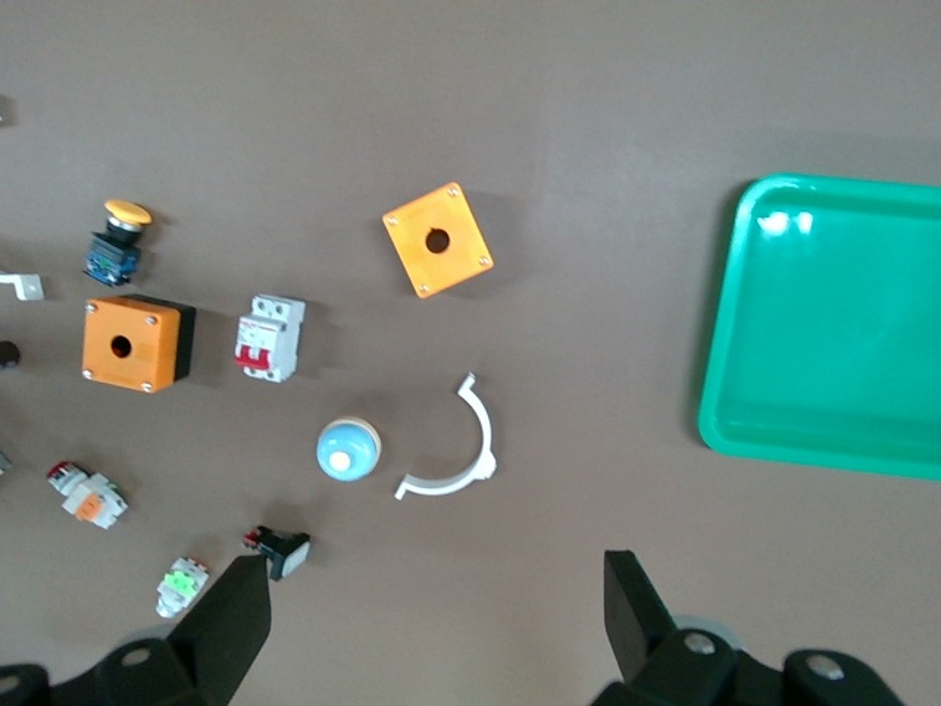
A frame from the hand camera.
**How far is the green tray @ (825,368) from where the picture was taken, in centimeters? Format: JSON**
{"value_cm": 55.1}

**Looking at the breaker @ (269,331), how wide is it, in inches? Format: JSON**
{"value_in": 2.4}

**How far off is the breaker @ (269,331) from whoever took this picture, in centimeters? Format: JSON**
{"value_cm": 51.7}

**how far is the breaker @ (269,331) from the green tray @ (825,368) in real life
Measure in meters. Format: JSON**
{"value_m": 0.531}

